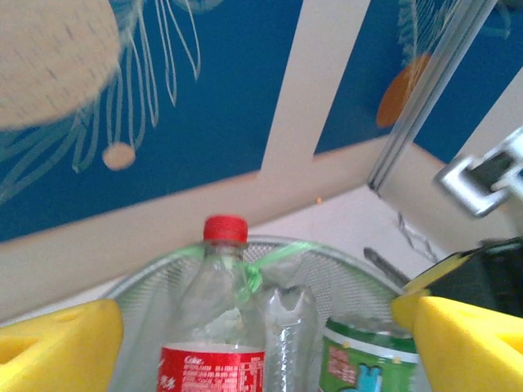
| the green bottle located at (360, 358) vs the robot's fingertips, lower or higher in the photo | lower |
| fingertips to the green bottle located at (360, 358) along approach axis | 69 mm |
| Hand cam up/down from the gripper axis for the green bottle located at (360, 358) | down |
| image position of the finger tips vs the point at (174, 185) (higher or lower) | lower |
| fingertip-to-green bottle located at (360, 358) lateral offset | 61 mm right |
